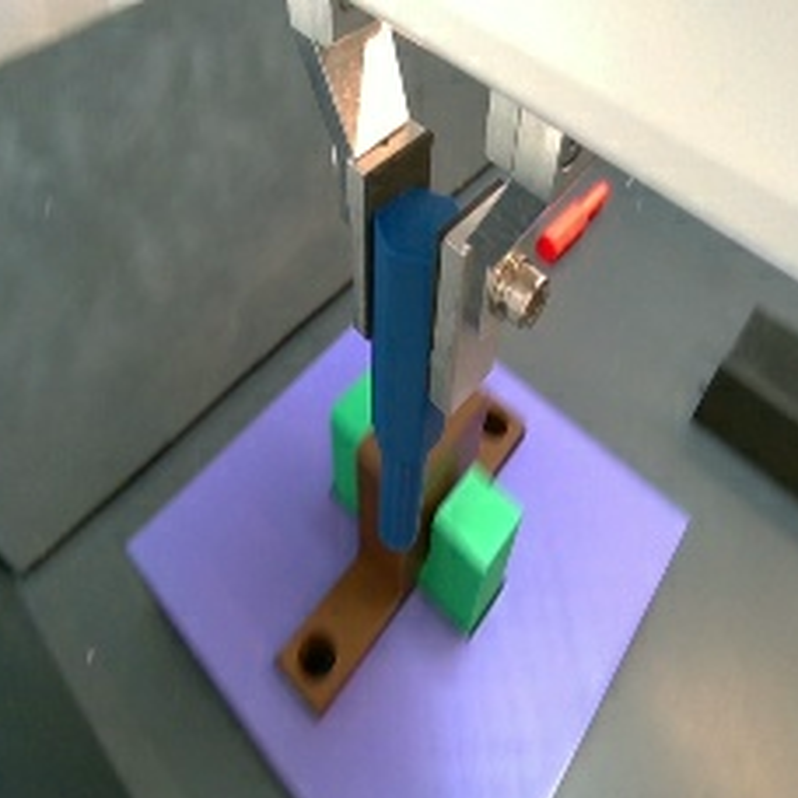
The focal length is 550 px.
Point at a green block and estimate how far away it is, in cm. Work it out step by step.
Pixel: (474, 530)
Edges: (430, 538), (504, 558)
Apparent size = √((504 - 430)² + (558 - 538)²) = 77 px
True size ≈ 3.5 cm
Depth = focal length · true size / apparent size = 550 · 3.5 / 77 = 25.0 cm
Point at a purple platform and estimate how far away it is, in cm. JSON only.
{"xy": [439, 761], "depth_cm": 25.5}
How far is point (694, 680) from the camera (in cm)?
32.8
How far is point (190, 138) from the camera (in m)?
0.402
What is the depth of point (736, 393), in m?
0.388
